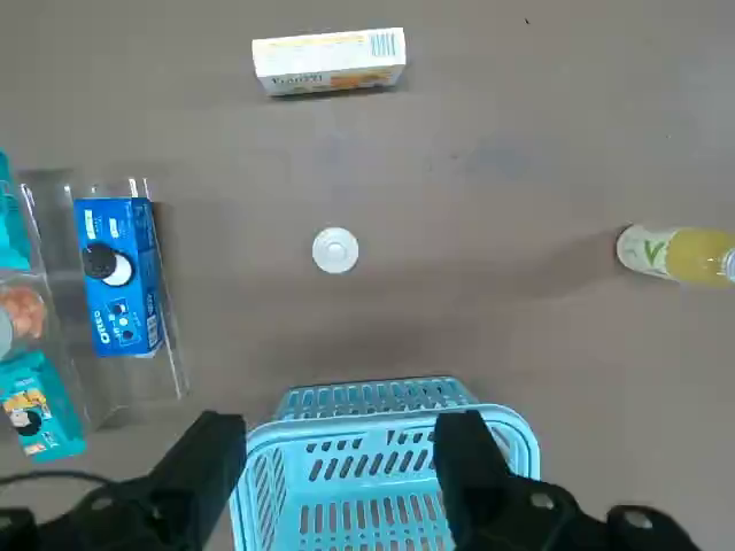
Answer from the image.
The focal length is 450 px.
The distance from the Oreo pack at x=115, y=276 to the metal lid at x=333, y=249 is 25.2 cm.
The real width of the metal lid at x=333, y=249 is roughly 6.1 cm.
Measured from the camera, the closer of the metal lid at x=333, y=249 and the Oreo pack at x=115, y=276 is the Oreo pack.
